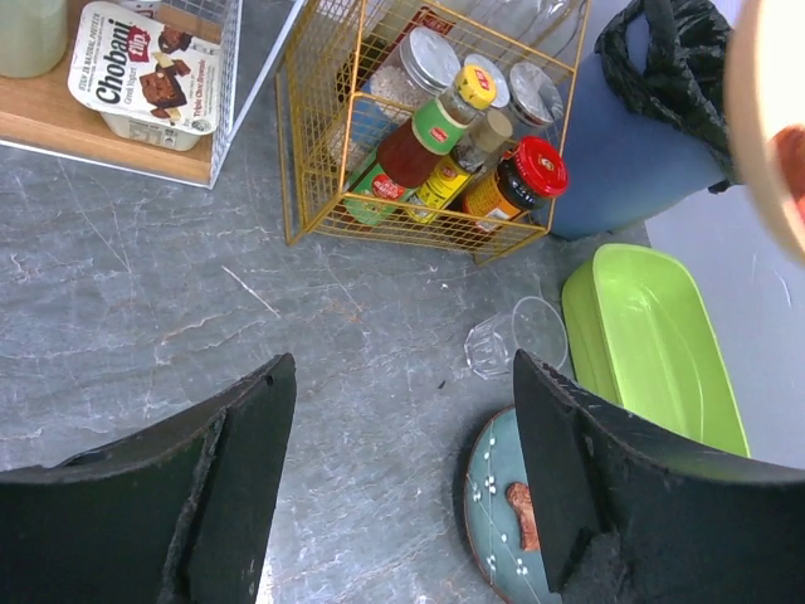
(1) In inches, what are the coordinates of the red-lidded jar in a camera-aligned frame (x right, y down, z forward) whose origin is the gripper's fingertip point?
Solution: (4.4, -5.4, 12.0)
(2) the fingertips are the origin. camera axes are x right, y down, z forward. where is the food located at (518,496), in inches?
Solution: (4.7, 7.4, 15.0)
